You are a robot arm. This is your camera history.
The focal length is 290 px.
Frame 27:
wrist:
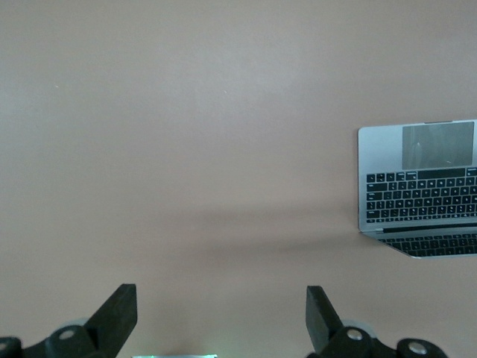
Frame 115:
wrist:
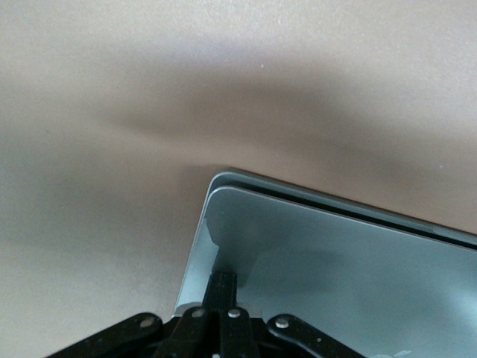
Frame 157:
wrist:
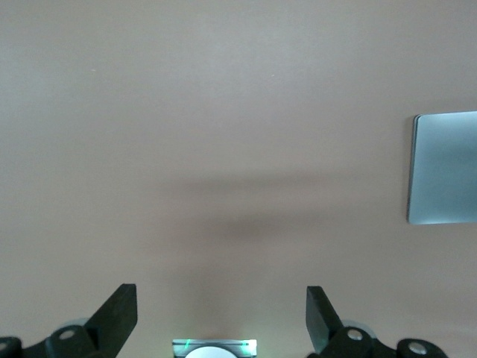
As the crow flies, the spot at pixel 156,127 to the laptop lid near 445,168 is 54.4 cm.
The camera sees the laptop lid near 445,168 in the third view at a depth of 53.0 cm.
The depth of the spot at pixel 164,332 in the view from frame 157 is 66.4 cm.
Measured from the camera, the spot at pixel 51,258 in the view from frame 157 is 63.2 cm away.
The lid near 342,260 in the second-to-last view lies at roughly 17.0 cm from the camera.
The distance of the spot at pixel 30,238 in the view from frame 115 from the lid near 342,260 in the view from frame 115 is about 18.5 cm.
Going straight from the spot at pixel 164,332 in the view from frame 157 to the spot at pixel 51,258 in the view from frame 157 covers 30.1 cm.
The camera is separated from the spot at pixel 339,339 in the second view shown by 19.5 cm.
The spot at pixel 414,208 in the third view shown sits 55.3 cm from the camera.
